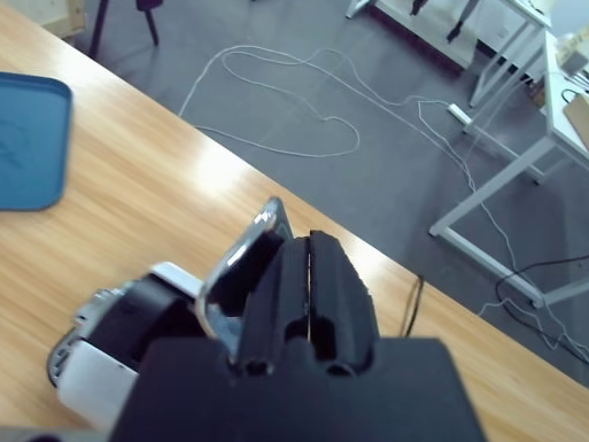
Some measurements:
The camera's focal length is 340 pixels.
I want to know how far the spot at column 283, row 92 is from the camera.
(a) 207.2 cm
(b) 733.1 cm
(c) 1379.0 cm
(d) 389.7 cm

a

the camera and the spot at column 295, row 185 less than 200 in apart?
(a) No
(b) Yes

b

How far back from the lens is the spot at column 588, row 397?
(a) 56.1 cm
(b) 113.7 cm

a

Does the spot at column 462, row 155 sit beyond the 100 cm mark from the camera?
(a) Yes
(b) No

a

